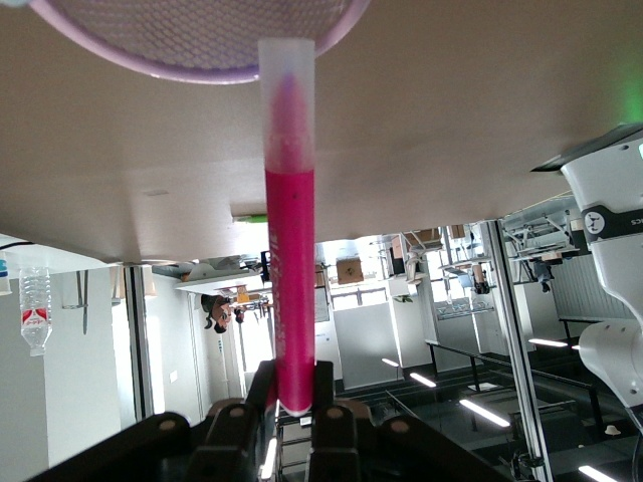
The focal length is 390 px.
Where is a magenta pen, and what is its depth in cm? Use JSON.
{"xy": [286, 59], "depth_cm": 9.8}
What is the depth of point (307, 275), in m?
0.123
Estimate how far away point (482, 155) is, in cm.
57.2
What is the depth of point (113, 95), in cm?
29.9
